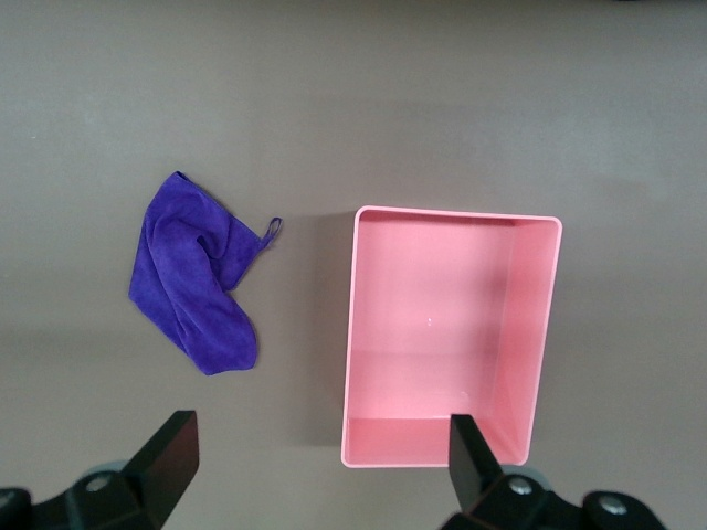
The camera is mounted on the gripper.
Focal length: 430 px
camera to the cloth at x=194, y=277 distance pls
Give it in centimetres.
Approximately 53.1 cm.

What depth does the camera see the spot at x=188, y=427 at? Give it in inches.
About 5.6 in from the camera.

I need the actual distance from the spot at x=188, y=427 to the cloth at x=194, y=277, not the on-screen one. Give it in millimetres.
Somewhere around 417 mm.

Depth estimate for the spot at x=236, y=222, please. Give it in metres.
That's 0.554 m.

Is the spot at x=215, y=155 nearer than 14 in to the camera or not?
No

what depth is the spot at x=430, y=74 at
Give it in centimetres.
Approximately 54.2 cm.

